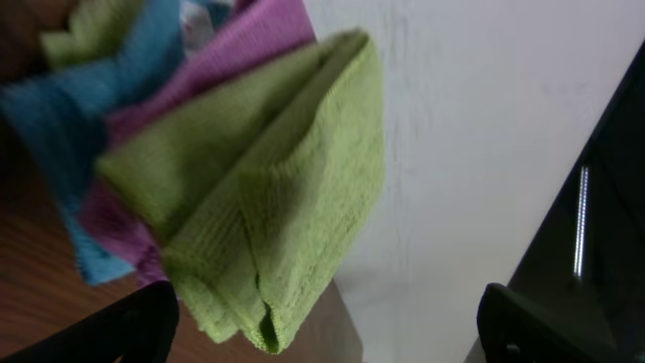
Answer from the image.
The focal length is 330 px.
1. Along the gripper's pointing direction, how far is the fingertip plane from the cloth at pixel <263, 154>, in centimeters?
That'd be 3.3 cm.
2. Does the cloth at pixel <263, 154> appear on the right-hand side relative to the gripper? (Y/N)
N
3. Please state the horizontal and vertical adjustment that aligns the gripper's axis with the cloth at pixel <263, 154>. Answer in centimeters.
It's 2.0 cm to the left and 3.1 cm up in the gripper's frame.
